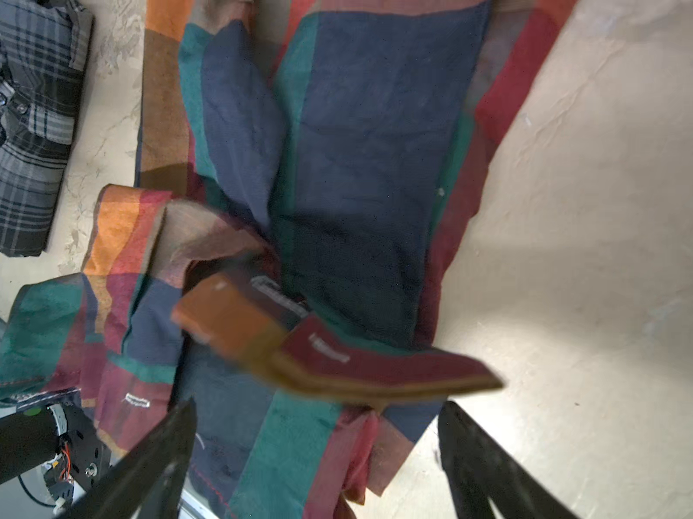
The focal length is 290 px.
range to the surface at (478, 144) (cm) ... 15.0
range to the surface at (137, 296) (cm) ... 15.2
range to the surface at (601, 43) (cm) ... 15.0
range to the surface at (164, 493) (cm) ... 7.5
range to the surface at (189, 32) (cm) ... 17.5
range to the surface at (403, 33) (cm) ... 15.7
